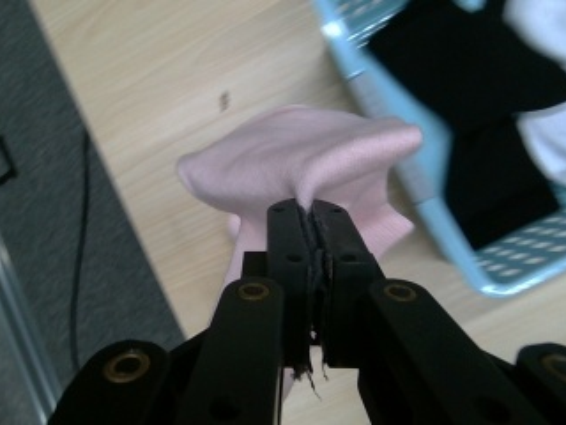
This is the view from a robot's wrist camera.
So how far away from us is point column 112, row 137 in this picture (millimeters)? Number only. 314
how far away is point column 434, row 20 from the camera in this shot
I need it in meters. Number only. 0.284
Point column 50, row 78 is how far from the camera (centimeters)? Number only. 96.9
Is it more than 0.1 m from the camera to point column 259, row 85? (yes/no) yes
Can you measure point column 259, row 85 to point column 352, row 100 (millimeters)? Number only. 75
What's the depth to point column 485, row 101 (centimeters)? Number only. 28.0
